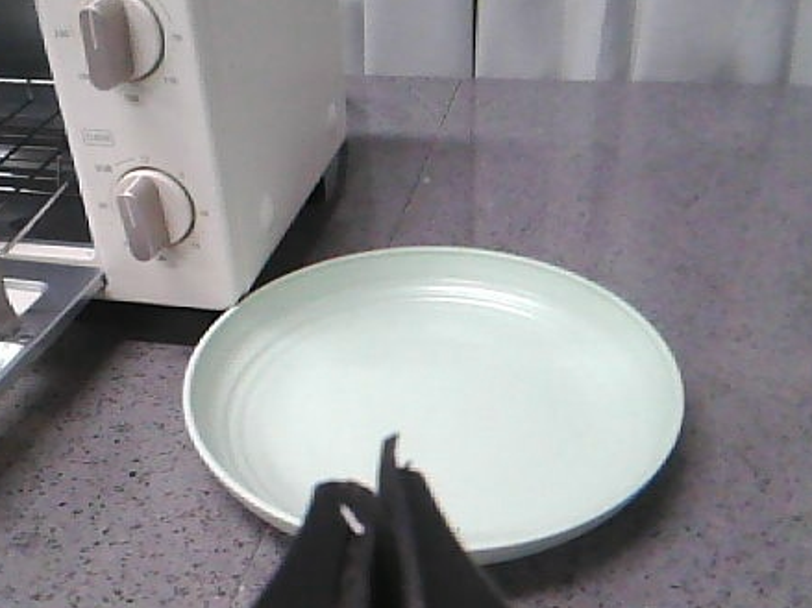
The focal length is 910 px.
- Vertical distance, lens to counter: 0.246 metres
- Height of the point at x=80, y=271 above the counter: 0.041 metres
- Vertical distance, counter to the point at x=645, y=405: 0.016 metres
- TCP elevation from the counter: 0.157 metres
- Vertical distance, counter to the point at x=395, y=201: 0.000 metres
